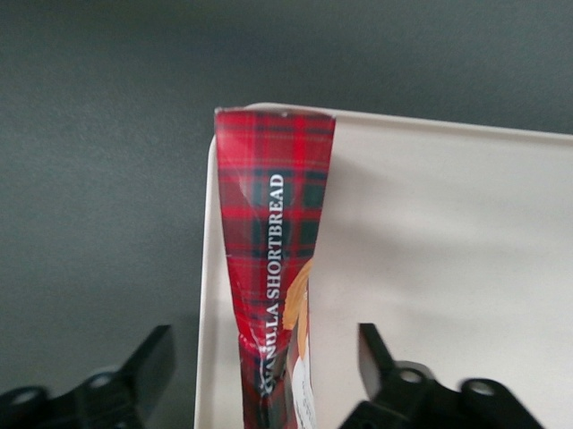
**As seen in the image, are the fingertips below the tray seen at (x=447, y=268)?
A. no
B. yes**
B. yes

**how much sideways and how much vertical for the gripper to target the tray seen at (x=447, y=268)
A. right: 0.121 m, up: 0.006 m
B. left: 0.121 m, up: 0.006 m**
A. right: 0.121 m, up: 0.006 m

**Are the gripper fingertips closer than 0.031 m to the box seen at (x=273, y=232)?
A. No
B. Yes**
A. No

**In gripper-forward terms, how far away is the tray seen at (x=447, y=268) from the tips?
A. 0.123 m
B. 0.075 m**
B. 0.075 m

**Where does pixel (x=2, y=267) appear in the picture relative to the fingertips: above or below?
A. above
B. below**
A. above

